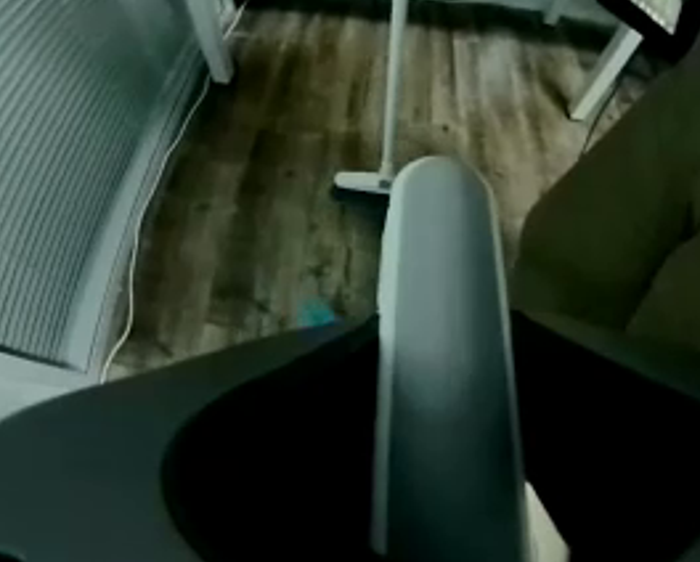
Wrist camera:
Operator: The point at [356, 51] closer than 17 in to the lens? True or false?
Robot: False
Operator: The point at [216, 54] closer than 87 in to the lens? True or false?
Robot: True
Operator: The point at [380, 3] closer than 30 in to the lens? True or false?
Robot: False
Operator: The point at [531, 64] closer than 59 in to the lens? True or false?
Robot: True
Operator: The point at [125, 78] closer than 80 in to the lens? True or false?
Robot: True
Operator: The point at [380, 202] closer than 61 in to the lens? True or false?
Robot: True
